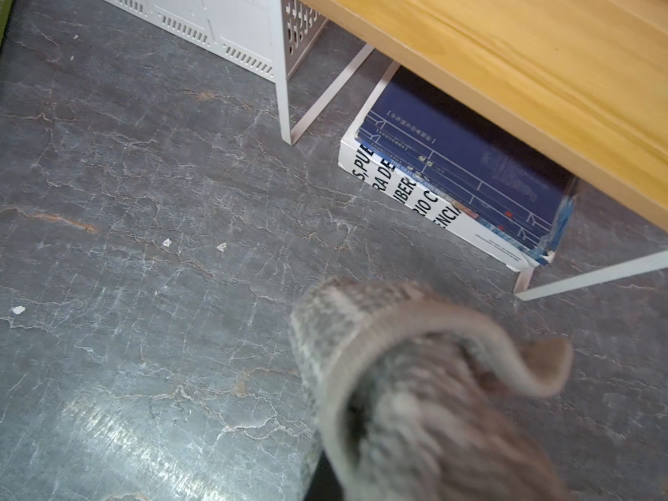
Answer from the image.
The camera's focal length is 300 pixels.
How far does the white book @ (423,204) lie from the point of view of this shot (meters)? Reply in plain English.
0.297 meters.
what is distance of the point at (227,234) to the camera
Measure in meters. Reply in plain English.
I'd say 0.296 meters.
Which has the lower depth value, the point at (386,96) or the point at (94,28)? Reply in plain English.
The nearer one is the point at (386,96).
